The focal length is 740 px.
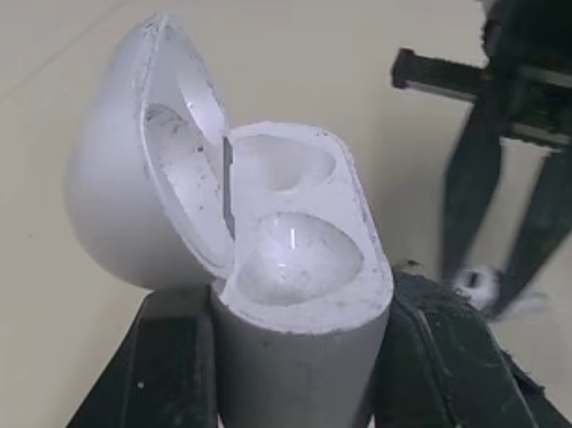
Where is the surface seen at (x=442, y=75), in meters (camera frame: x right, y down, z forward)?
(0.050, -0.045, 0.247)

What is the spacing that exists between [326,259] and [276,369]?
15 mm

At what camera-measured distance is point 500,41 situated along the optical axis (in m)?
0.216

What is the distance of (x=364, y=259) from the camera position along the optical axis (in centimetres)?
8.3

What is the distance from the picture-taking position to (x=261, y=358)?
7.7 cm

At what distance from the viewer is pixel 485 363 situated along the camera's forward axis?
0.237 feet

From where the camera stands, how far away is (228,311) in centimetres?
7.7

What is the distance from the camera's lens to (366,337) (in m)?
0.077

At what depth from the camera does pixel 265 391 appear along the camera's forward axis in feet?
0.261

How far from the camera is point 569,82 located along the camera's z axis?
213mm

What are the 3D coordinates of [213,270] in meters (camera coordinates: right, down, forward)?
(-0.008, 0.006, 0.079)

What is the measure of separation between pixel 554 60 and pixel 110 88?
16.2cm

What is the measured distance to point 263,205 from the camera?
9.3 centimetres

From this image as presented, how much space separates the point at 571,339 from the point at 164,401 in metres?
0.235

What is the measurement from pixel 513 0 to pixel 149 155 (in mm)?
164

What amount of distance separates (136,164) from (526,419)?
4.4 cm

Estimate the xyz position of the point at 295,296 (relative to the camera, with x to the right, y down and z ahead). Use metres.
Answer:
(0.001, 0.009, 0.081)
